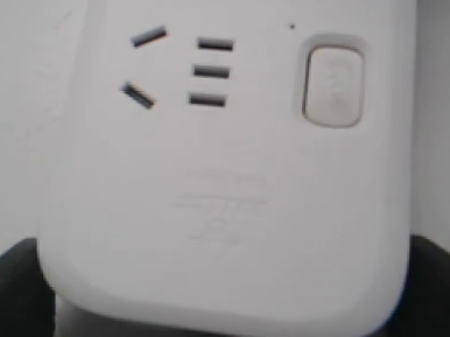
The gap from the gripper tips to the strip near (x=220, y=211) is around 3.1 centimetres.
